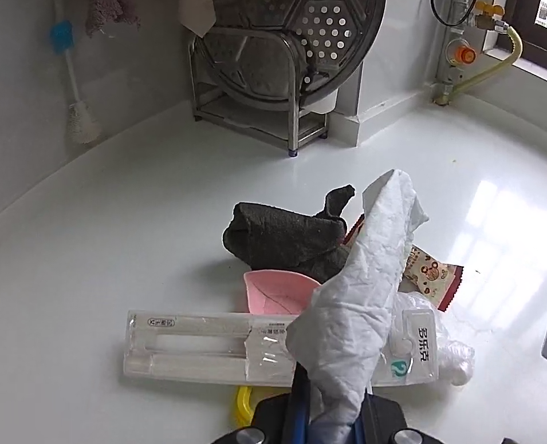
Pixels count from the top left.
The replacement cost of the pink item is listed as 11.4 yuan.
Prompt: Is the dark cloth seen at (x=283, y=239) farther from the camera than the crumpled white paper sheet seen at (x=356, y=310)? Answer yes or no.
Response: yes

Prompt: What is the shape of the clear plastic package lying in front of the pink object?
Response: The clear plastic package is long and rectangular.

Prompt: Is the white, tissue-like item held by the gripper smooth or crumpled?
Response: The white item held by the gripper is crumpled.

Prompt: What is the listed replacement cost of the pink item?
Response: 11.4 yuan

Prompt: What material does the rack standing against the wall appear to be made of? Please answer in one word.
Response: Metal

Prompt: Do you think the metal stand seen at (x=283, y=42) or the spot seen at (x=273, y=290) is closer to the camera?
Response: the spot seen at (x=273, y=290)

